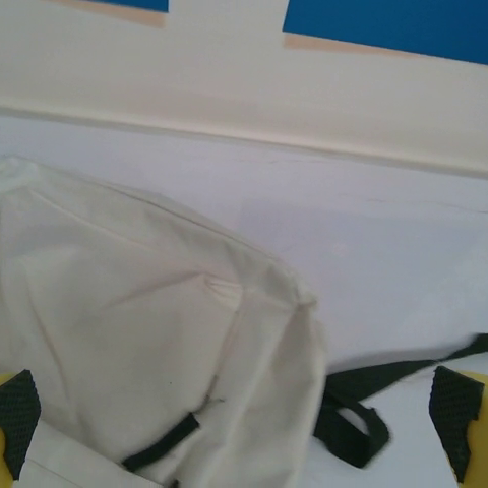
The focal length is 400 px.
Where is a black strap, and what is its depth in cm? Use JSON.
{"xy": [150, 454], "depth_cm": 23.2}
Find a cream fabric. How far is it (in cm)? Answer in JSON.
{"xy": [139, 312], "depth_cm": 29.1}
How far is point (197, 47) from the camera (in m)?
0.442
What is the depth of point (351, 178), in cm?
48.4
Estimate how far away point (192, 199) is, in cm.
42.3
